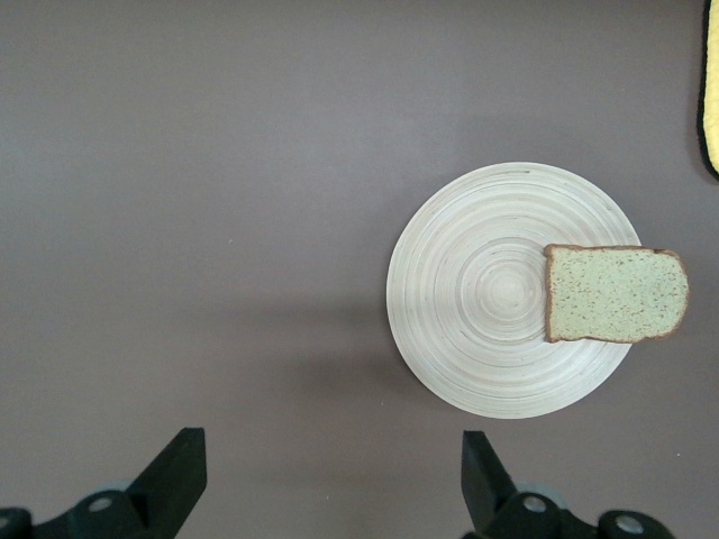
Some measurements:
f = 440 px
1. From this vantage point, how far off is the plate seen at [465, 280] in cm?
52.6
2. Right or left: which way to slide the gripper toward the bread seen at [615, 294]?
right
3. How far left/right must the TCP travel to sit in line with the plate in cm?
right: 13.4
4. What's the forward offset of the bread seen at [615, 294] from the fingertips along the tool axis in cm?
32.2
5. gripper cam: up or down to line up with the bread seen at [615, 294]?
up
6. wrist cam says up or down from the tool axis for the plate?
up
